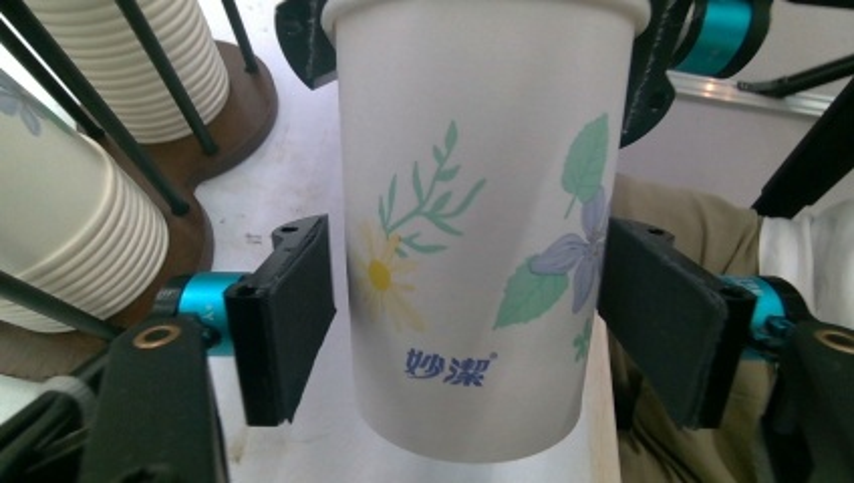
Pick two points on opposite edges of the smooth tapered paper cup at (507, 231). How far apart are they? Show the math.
Physical span ≈ 4.7 cm
Edges: (347, 231), (605, 231)
Span in pixels = 605 - 347 = 258 px
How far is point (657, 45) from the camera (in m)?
0.087
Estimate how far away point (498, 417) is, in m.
0.081
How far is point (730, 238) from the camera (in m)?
0.332
